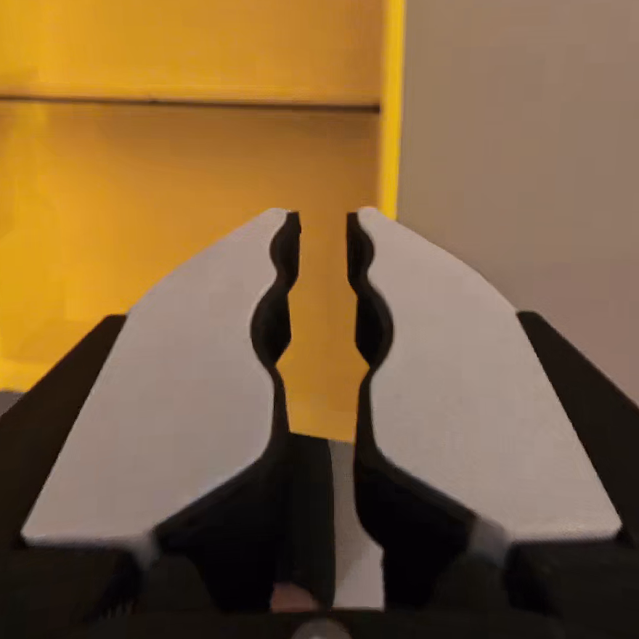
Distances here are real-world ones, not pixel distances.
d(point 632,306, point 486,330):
21.8 cm
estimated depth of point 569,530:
6.7 cm
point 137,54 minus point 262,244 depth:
16.3 cm
